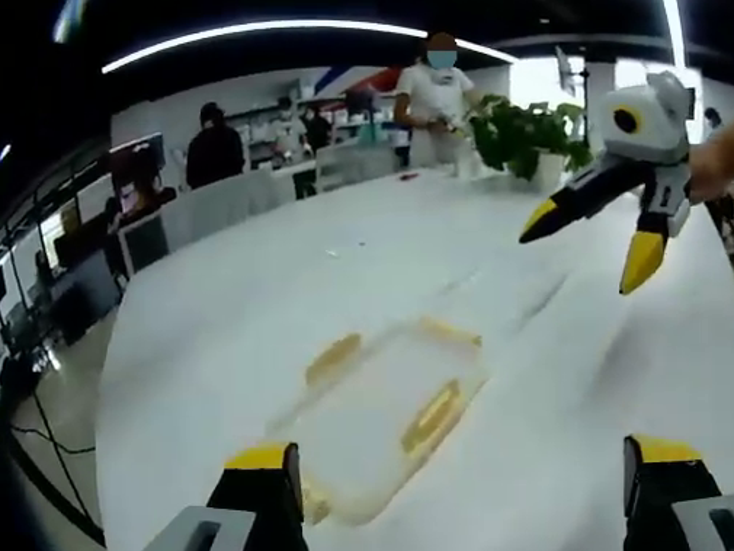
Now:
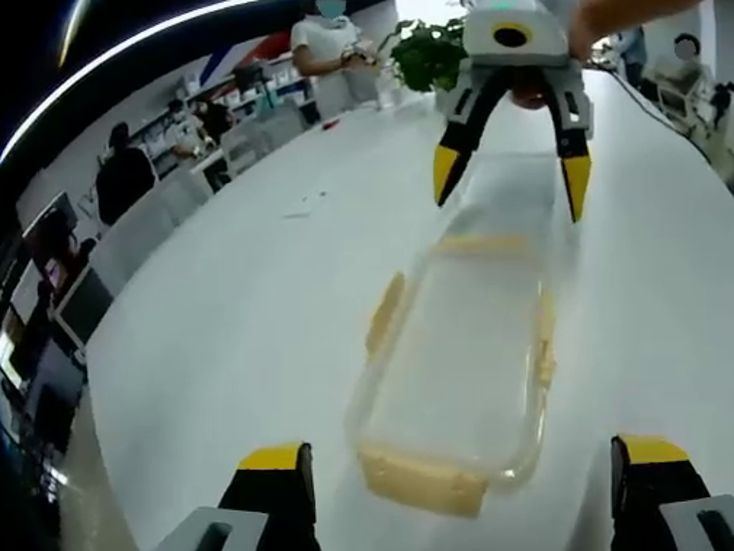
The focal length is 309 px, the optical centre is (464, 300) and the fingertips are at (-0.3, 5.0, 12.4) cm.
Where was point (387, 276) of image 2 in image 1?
[346, 332]
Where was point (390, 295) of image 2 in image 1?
[340, 346]
